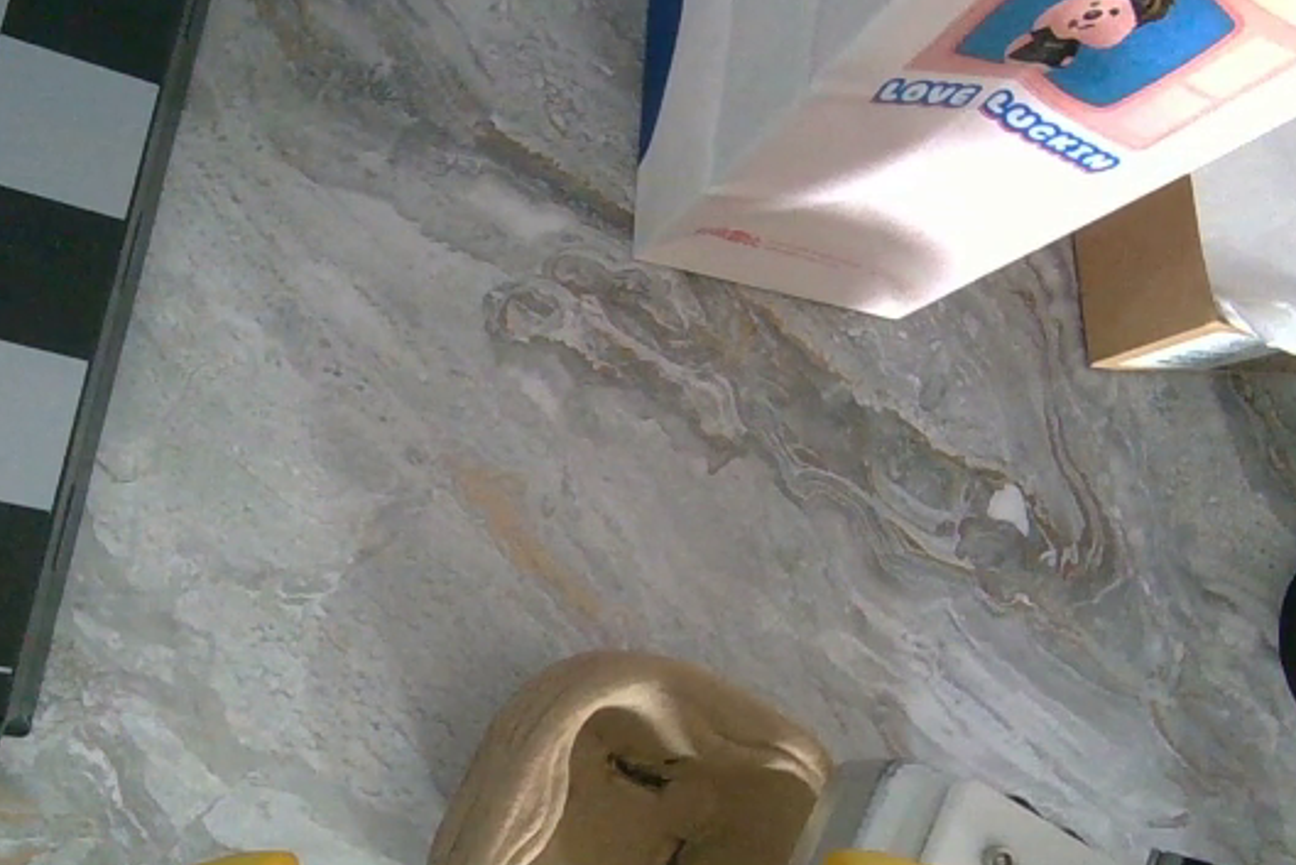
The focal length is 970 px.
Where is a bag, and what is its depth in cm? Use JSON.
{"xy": [873, 128], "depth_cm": 25.6}
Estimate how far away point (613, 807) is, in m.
0.29
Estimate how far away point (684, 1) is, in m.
0.32
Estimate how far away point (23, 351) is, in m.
0.24
